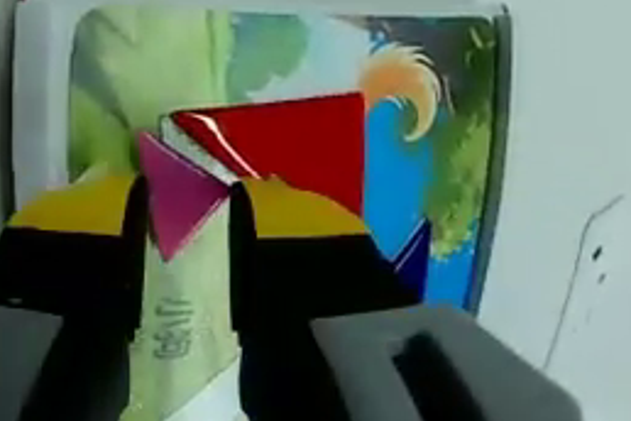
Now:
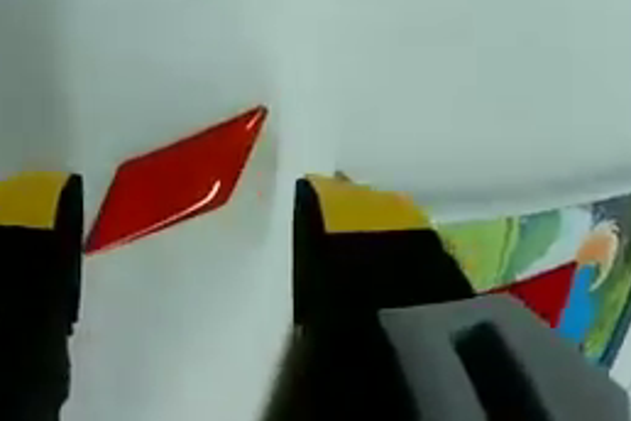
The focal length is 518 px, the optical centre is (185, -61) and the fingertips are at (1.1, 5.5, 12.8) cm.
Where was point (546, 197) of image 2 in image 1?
[297, 10]
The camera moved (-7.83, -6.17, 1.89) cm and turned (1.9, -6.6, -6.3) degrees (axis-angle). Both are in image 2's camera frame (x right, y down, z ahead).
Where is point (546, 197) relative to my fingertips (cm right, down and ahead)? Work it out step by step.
Match in image 1: (297, 10)
Lens distortion: too large to triangulate
Depth by eye ≈ 13.9 cm
Right of the camera ≈ 13.4 cm
Down from the camera ≈ 9.5 cm
Offset = (right, down, depth) - fingertips = (13.4, 9.5, 13.9) - (1.1, 5.5, 12.8) = (12.3, 4.0, 1.1) cm
Would closing now pinch that exact spot? no
